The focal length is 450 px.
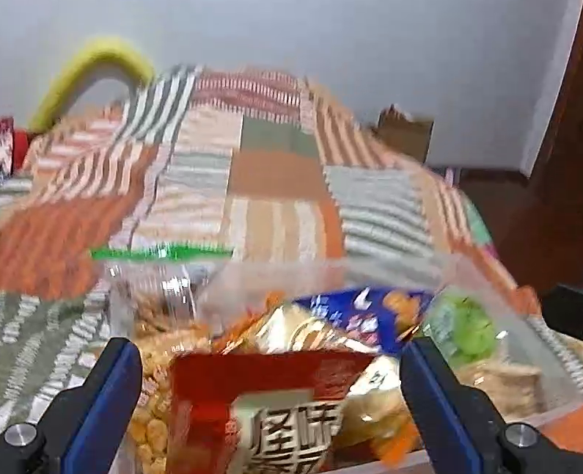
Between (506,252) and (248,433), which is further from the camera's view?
(506,252)

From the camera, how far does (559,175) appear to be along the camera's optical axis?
2.044 m

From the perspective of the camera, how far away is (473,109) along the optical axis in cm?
199.7

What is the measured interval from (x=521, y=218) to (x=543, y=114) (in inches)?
23.81

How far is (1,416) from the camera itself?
22.4 centimetres

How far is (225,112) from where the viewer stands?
643 mm

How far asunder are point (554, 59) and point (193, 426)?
2.523 metres

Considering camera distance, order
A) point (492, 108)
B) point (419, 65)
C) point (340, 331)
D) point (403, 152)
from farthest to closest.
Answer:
point (492, 108)
point (419, 65)
point (403, 152)
point (340, 331)

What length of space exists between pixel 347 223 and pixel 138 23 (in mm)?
1263

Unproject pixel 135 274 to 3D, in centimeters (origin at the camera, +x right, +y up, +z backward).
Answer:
(-7.9, -1.9, -21.8)

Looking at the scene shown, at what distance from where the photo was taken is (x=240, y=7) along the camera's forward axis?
1.419m

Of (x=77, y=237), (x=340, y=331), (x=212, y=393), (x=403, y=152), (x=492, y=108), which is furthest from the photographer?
(x=492, y=108)

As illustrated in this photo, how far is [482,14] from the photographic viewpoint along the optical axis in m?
1.701

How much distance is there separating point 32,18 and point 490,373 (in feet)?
5.204

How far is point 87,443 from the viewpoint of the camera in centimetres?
7.1

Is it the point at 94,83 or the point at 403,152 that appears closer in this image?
the point at 94,83

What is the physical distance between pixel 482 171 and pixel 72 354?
233.4cm

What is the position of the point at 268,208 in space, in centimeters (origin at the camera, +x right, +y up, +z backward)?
(-2.4, 2.9, -46.1)

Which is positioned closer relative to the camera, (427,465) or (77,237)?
(427,465)

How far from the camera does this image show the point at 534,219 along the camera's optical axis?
6.763 ft

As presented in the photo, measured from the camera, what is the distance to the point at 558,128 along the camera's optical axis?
2028 mm

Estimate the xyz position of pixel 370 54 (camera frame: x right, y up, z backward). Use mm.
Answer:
(320, 722, -1673)

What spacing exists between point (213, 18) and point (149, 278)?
1.439 meters
